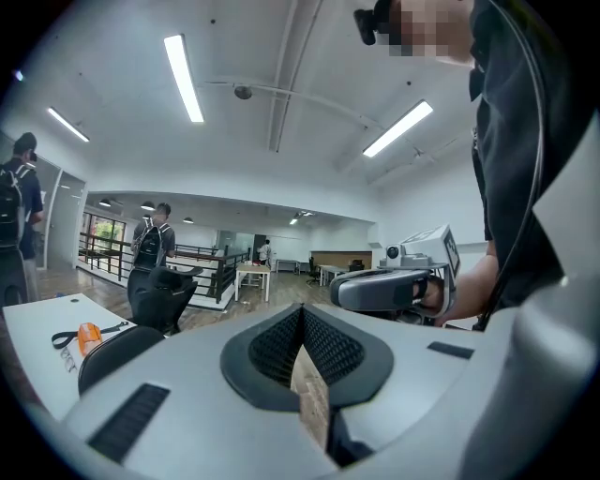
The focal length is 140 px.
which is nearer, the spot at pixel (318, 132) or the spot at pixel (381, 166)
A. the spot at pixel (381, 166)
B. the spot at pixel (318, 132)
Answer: B.
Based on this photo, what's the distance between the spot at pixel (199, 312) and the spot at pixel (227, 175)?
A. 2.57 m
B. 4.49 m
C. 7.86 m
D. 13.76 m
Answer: A.
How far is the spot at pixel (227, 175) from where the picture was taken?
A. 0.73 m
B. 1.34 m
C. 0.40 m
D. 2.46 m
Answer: D.
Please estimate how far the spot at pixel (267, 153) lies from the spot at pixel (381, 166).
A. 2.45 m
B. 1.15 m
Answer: A.
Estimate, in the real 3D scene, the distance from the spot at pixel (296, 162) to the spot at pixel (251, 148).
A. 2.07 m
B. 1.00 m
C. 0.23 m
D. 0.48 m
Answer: B.
